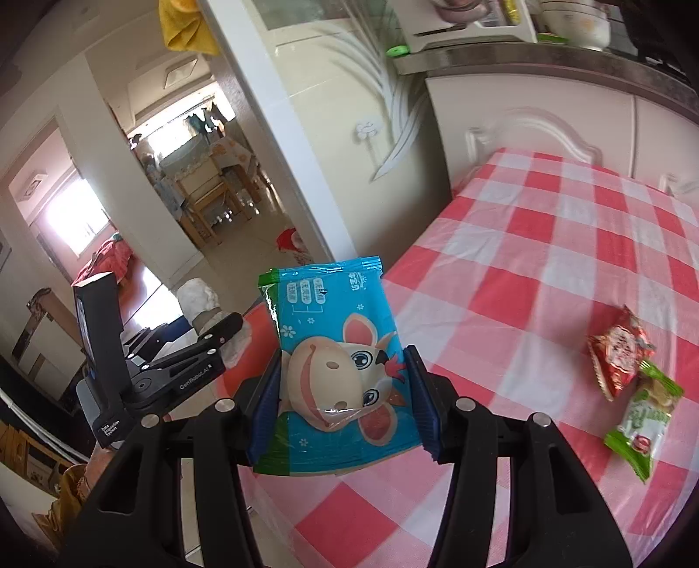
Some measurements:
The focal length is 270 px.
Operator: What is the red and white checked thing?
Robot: It is a tablecloth.
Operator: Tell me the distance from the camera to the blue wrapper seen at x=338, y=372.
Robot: 0.103 m, roughly.
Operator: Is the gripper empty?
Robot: No, the gripper is holding something.
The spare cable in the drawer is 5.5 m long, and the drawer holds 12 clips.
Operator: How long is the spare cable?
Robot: 5.5 m
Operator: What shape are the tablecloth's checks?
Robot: Roughly square
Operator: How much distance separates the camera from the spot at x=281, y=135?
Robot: 0.333 m or so.
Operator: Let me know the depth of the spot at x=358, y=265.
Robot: About 0.146 m from the camera.
